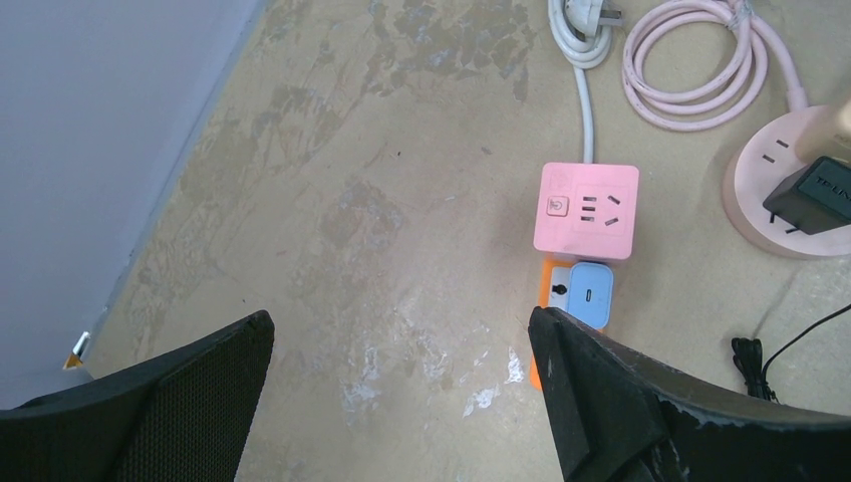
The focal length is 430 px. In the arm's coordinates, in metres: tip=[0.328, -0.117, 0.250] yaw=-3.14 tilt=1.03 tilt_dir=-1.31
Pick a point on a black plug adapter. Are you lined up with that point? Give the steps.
Black plug adapter: at (808, 201)
Spot straight below the gripper: (527, 309)
Offset right in the image ≈ 0.174 m
Offset up in the image ≈ 0.063 m
Image right, in the arm's axes = (cos(yaw), sin(yaw)) = (cos(-3.14), sin(-3.14)) = (-1.000, -0.002)
Image up, in the arm's axes = (-sin(yaw), cos(yaw)) = (0.002, -1.000)
Move = offset right × image right + offset up × image up = 0.174 × (-1.000, -0.002) + 0.063 × (0.002, -1.000) = (-0.174, -0.063) m
Goal = tip + move = (0.328, -0.117) + (-0.174, -0.063) = (0.154, -0.180) m
Distance to move = √((-0.174)² + (-0.063)²) = 0.185 m
Lined up (within 0.02 m)? 0.185 ≥ 0.02, so no
